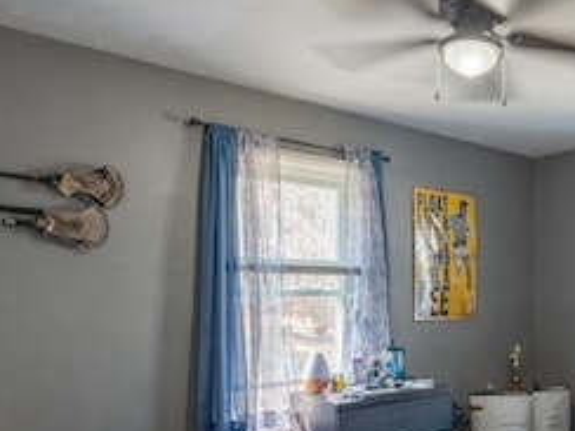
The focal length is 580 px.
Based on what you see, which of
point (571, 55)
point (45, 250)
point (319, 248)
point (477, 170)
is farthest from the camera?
point (477, 170)

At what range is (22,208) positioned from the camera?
2949 mm

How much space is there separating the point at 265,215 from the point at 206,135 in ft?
1.64

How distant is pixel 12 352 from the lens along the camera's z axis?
112 inches

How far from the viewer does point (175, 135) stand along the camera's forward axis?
3295mm

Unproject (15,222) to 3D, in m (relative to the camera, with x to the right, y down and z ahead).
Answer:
(-1.09, 0.06, 2.92)

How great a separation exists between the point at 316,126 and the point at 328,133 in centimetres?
9

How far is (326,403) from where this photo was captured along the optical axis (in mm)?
3043

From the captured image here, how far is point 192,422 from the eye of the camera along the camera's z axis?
3128mm

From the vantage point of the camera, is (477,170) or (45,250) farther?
(477,170)

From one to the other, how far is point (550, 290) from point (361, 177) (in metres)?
1.90

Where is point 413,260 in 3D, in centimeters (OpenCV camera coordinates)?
(88, 31, 390)

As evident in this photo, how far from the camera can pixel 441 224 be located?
13.2 feet

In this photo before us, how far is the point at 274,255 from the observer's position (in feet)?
11.0

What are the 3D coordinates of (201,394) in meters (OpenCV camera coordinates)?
(-0.40, 0.93, 3.11)

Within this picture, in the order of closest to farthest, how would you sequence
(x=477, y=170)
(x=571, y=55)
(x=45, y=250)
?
(x=571, y=55) < (x=45, y=250) < (x=477, y=170)

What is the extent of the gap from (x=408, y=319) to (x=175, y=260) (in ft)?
5.09

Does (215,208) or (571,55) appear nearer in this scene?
(571,55)

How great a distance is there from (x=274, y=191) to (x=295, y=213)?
220 mm

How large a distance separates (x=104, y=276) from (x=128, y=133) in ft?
2.31

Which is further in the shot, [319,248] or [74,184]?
[319,248]

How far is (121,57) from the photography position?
3228 mm

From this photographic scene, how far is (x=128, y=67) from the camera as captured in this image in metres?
3.24
